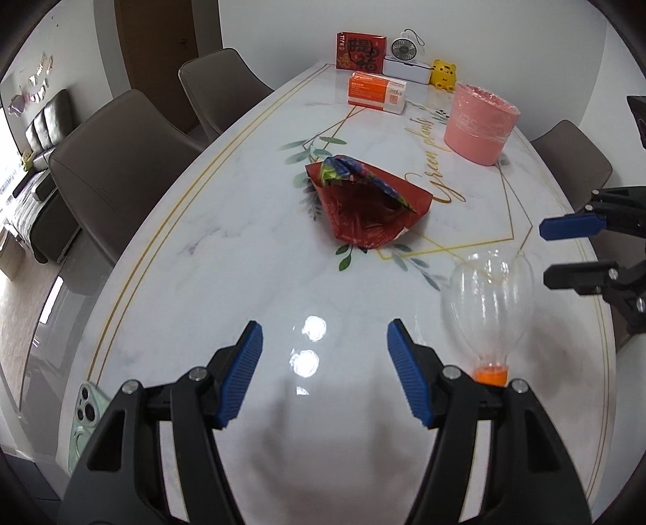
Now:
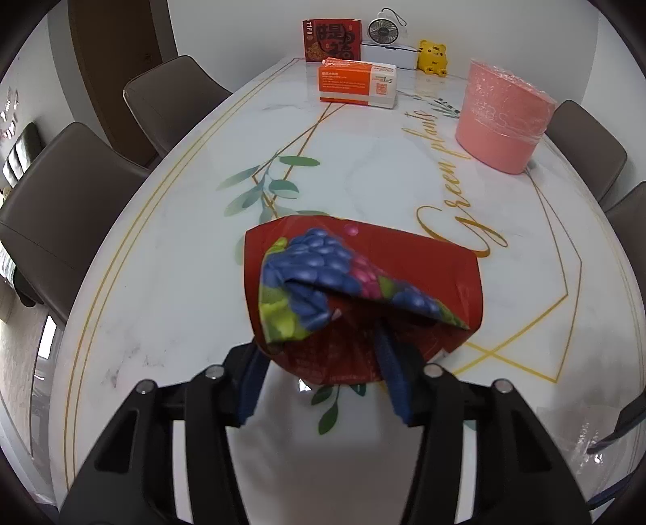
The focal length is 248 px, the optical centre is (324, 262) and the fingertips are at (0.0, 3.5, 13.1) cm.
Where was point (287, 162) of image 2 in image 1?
[325, 140]
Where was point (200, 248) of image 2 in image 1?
[269, 179]
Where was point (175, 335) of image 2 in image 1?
[251, 220]
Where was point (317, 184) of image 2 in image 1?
[344, 154]
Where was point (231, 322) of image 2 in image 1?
[290, 214]
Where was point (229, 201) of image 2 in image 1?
[287, 156]
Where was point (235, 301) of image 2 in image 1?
[293, 205]
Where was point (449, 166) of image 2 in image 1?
[433, 154]
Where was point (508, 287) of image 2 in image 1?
[461, 221]
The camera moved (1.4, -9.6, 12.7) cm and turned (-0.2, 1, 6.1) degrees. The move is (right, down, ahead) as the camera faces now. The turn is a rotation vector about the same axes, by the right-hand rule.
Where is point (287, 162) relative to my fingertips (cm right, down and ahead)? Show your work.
In image 1: (325, 140)
Lens distortion: too large to triangulate
Estimated depth ~ 26.1 cm
Right of the camera ~ -4.2 cm
Down from the camera ~ -11.2 cm
From the fingertips = (right, down, depth) - fingertips = (-4.2, -11.2, 26.1) - (0.0, 3.5, 13.1) = (-4.2, -14.7, 13.0) cm
Is that point where the fingertips would close? no
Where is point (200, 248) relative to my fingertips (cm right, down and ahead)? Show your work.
In image 1: (269, 179)
Lens distortion: too large to triangulate
Estimated depth ~ 19.9 cm
Right of the camera ~ -10.9 cm
Down from the camera ~ -1.2 cm
From the fingertips = (right, down, depth) - fingertips = (-10.9, -1.2, 19.9) - (0.0, 3.5, 13.1) = (-10.9, -4.7, 6.8) cm
Is that point where the fingertips would close? no
